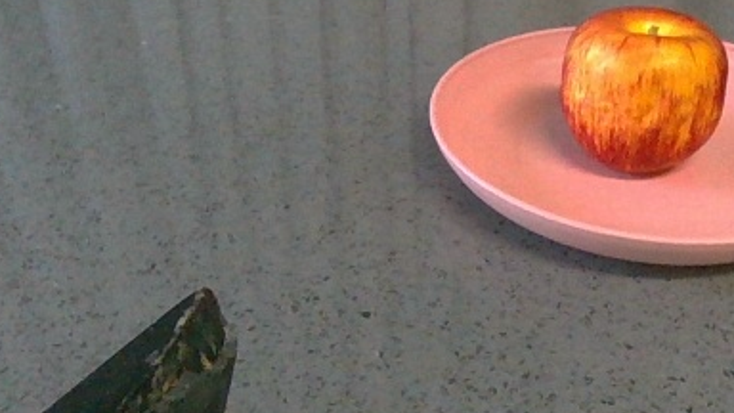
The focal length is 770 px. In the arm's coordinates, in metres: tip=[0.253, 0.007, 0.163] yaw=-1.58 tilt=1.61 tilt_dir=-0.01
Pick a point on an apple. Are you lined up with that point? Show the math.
Apple: pixel (643, 88)
Spot straight below the gripper: below the image
Gap right in the image ≈ 0.065 m
Gap up in the image ≈ 0.199 m
Image right, in the arm's axes = (cos(yaw), sin(yaw)) = (cos(-1.58), sin(-1.58)) = (-0.009, -1.000)
Image up, in the arm's axes = (-sin(yaw), cos(yaw)) = (1.000, -0.009)
Move = gap right × image right + gap up × image up = 0.065 × (-0.009, -1.000) + 0.199 × (1.000, -0.009) = (0.198, -0.067) m
Target = tip + move = (0.253, 0.007) + (0.198, -0.067) = (0.451, -0.060) m
Distance to move = √(0.198² + (-0.067)²) = 0.209 m
Lined up (within 0.02 m)? 0.209 ≥ 0.02, so no
